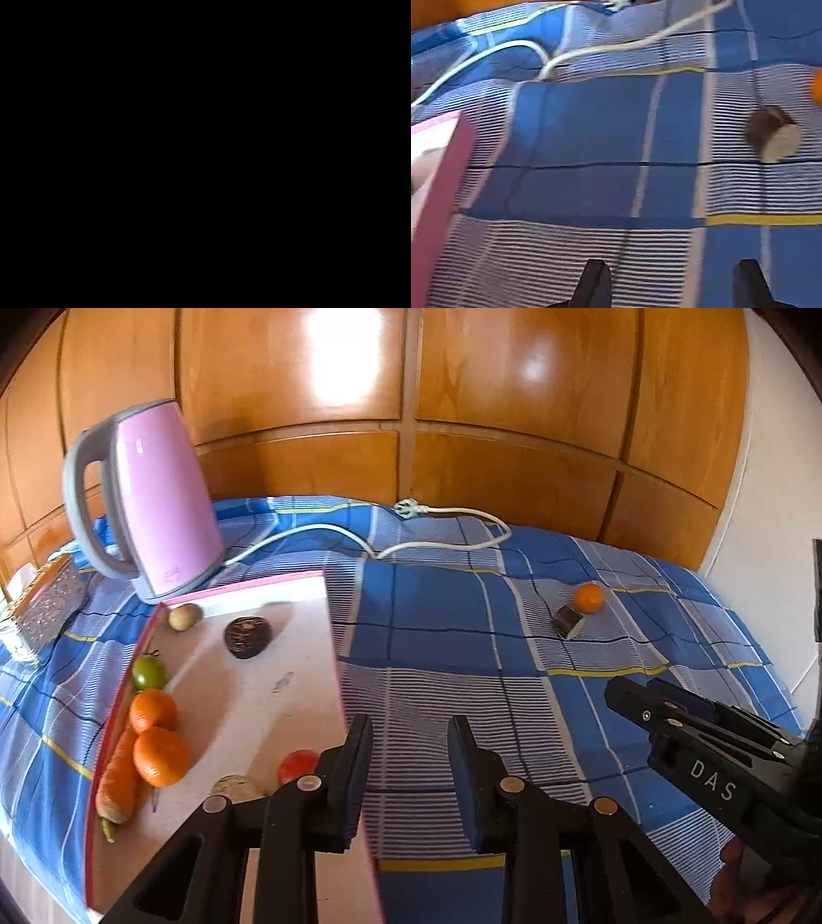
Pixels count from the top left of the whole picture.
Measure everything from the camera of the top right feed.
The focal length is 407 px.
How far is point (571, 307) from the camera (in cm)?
9.3
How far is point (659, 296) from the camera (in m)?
0.198
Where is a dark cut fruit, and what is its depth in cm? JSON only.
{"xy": [772, 134], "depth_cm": 23.6}
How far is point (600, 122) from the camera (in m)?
0.308
